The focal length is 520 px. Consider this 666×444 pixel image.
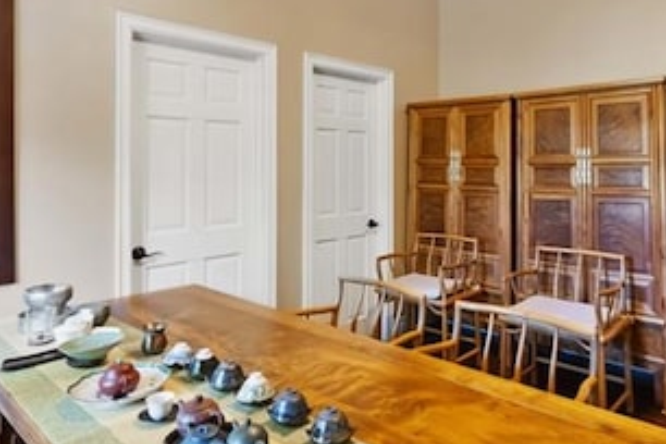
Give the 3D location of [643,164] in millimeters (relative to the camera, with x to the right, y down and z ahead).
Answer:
(1803, -336, 2784)

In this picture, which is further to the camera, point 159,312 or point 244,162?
point 244,162

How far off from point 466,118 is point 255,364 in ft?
8.95

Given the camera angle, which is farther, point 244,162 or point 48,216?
point 244,162

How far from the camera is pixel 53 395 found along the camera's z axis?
139 centimetres

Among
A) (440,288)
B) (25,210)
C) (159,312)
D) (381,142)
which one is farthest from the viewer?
(381,142)

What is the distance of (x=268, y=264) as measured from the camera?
3.48 metres

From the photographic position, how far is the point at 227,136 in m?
3.35

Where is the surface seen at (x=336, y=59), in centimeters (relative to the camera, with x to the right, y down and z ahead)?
(5, -120, 372)

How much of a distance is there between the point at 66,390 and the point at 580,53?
3.64 meters

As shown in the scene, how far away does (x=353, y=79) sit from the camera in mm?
3996

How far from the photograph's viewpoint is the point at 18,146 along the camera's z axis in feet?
8.24

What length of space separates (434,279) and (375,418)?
7.96ft

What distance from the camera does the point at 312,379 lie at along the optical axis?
1432 millimetres

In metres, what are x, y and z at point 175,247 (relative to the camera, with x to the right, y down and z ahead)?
(-0.87, 0.12, 3.17)

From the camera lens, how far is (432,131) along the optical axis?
4.00 meters

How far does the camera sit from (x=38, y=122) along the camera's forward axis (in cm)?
256

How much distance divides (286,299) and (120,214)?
1243mm

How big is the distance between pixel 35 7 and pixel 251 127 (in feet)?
4.26

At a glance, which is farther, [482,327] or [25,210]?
[482,327]

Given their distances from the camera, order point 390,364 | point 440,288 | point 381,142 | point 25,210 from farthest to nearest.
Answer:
point 381,142 → point 440,288 → point 25,210 → point 390,364

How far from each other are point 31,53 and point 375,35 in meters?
2.35

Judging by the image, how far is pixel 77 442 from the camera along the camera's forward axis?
1158 mm
